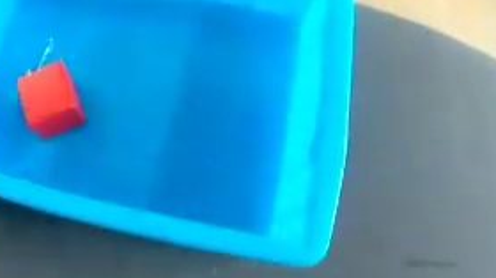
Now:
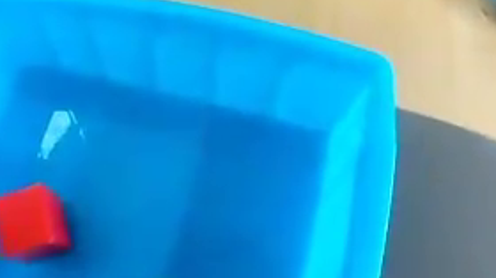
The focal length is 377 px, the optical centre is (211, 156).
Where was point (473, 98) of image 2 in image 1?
[443, 28]
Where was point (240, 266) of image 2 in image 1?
[231, 126]
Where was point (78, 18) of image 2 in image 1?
out of view
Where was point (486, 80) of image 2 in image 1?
[455, 12]
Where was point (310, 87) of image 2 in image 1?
out of view
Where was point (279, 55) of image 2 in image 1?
out of view
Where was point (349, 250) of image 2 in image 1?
[321, 88]
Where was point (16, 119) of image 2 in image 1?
[26, 25]
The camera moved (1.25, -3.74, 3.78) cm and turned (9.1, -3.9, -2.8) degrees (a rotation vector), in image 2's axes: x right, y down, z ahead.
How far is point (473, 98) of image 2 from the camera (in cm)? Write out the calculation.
Same point in image 1: (443, 28)
Lens distortion: too large to triangulate
Depth by eye ≈ 105.0 cm
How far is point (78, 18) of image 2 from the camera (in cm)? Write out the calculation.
Same point in image 1: out of view, so can't triangulate
Depth by eye ≈ 17.5 cm
